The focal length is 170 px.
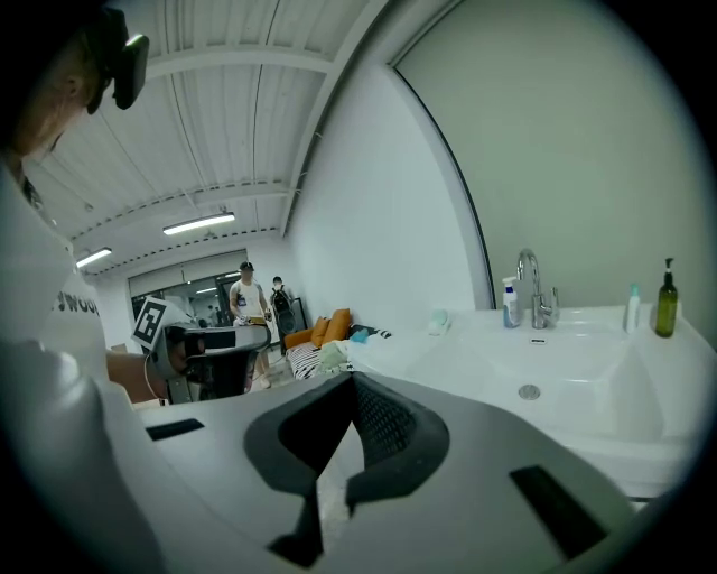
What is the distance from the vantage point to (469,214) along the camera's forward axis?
0.697m

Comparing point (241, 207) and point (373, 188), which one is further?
point (241, 207)

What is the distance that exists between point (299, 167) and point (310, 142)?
357mm

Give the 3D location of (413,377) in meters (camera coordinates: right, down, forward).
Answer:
(0.146, 0.231, 0.392)

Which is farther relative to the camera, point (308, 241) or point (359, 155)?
point (308, 241)

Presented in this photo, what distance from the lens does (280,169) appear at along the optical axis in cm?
198.7

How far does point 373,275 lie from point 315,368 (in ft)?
3.031

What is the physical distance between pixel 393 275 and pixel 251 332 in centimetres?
92.3

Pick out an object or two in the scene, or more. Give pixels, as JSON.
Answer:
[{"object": "basin", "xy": [559, 382]}, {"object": "faucet", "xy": [538, 309]}]

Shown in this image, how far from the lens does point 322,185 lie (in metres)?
1.632

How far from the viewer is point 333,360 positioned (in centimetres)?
108.3

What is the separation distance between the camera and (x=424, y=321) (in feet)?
2.900

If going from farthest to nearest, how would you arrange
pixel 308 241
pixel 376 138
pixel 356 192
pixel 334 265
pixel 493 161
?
pixel 308 241 → pixel 334 265 → pixel 356 192 → pixel 376 138 → pixel 493 161

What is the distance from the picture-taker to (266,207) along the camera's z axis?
279.5cm

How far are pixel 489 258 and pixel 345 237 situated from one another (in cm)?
108.5

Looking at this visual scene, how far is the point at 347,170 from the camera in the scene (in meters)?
1.183

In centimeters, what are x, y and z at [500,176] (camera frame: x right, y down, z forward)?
(63.0, -48.9, 52.9)

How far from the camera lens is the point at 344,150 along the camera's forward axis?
116.0cm
